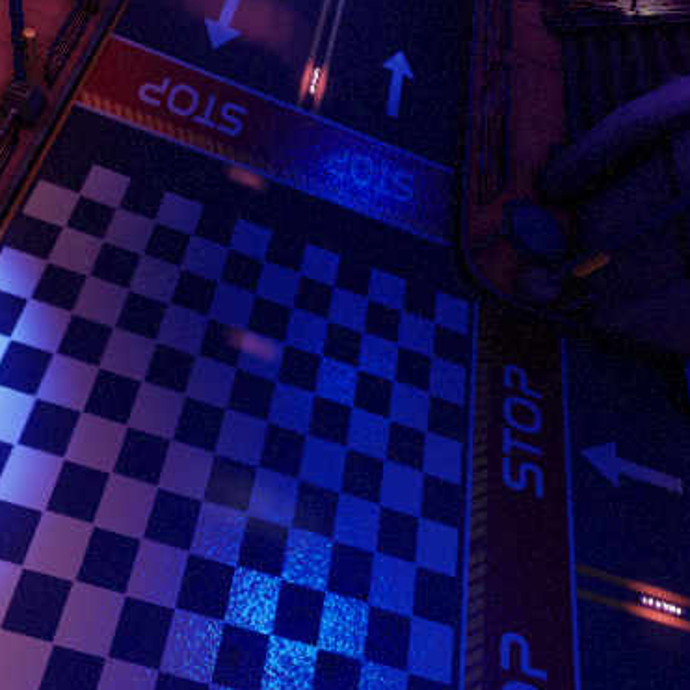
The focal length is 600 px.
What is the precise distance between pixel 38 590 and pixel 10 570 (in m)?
0.58

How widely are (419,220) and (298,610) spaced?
32.3 feet

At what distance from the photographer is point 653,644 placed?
15.1 m

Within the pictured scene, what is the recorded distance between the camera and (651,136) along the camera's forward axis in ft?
51.5

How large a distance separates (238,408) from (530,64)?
1618cm

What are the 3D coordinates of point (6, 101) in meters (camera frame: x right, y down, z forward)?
(-7.50, -5.36, 11.55)

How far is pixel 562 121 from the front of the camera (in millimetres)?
20153

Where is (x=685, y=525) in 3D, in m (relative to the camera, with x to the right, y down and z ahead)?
(7.88, 4.07, 16.66)

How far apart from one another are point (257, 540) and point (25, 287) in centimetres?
683

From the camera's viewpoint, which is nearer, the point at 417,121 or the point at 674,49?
the point at 417,121

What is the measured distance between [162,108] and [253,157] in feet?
8.75

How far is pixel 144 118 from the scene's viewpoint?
13739 mm

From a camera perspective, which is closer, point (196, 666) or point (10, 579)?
point (10, 579)

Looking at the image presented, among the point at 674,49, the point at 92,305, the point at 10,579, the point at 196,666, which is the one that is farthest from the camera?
the point at 674,49

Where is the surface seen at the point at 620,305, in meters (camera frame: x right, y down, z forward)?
(6.68, -1.14, 16.20)

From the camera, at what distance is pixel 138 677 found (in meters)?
10.5

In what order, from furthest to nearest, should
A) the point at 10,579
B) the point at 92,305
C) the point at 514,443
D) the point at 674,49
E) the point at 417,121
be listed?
the point at 674,49, the point at 417,121, the point at 514,443, the point at 92,305, the point at 10,579

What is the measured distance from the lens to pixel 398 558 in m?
13.2

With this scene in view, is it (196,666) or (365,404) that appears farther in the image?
(365,404)

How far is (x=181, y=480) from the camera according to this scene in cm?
1169

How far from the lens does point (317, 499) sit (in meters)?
12.8

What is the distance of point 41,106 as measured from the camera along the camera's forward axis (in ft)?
40.2

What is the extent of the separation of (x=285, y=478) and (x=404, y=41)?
565 inches
